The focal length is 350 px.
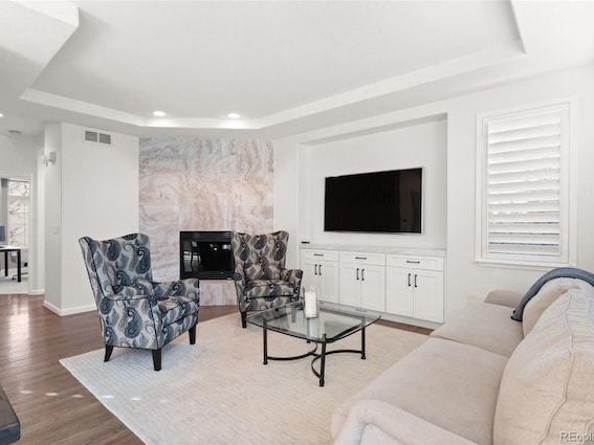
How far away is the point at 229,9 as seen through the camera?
239cm

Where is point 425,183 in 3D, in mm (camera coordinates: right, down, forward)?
(1588, -479, 4362)

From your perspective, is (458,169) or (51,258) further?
(51,258)

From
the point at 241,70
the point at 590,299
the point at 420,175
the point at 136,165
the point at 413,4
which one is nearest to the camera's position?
the point at 590,299

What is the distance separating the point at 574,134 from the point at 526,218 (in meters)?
0.80

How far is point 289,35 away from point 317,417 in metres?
2.72

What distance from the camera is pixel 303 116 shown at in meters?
4.42

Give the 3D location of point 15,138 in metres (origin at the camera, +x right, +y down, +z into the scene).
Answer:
(-4.79, -1.42, 5.90)

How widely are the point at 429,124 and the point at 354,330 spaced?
281 cm

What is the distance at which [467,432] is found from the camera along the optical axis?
1218mm

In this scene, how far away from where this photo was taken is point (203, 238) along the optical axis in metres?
5.48

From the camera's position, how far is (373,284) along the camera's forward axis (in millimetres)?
4385

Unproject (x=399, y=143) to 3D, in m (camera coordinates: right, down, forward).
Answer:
(1.33, -1.02, 4.57)

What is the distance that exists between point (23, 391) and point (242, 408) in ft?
5.36

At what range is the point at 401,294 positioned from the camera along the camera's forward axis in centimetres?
416

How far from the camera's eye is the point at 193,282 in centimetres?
349

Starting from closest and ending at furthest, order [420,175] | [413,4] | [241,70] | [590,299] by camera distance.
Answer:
1. [590,299]
2. [413,4]
3. [241,70]
4. [420,175]

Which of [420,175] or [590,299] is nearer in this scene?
[590,299]

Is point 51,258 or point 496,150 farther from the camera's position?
point 51,258

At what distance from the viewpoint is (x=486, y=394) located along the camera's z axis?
1.48 meters

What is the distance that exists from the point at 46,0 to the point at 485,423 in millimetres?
3249

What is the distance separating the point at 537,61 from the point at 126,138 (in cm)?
508

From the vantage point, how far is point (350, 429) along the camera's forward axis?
1.16m
